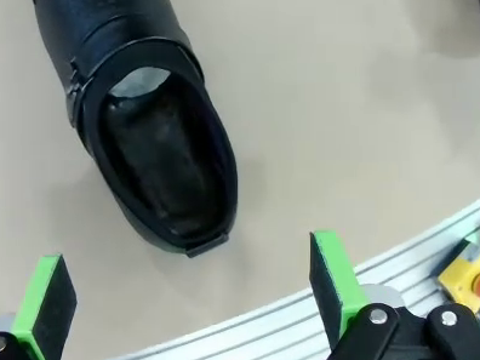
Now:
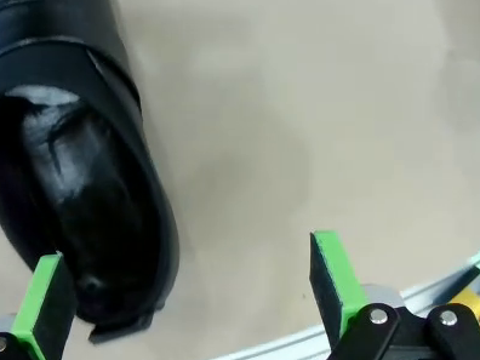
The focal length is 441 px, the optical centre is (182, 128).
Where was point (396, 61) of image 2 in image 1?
[379, 57]
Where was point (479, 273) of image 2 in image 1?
[468, 244]
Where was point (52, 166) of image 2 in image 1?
[152, 131]
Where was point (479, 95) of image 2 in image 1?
[447, 80]
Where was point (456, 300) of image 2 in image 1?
[450, 267]
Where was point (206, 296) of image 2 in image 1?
[247, 252]
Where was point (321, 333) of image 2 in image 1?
hidden
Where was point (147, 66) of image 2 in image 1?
hidden
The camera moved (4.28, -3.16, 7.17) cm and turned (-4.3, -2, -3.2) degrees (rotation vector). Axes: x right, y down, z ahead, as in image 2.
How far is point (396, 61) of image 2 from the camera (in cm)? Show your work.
Match in image 1: (379, 57)
Lens distortion: too large to triangulate
Depth by eye ≈ 25.4 cm
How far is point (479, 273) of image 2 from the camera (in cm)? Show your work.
Match in image 1: (468, 244)
Lens distortion: too large to triangulate
Depth by eye ≈ 43.1 cm
